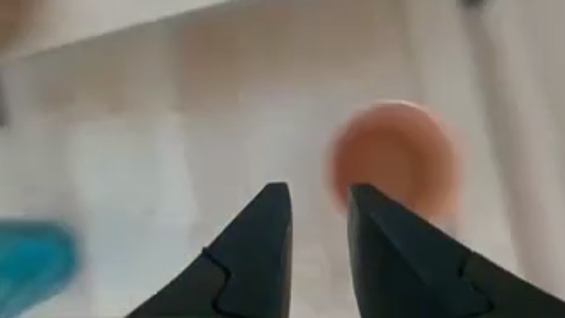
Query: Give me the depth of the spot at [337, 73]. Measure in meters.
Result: 0.434 meters
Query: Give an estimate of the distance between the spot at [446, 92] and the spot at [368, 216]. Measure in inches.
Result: 14.1 inches
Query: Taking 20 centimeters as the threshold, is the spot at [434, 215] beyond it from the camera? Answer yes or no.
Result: yes
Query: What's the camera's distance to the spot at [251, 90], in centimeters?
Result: 43.9 centimeters
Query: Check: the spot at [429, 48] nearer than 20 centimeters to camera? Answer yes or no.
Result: no
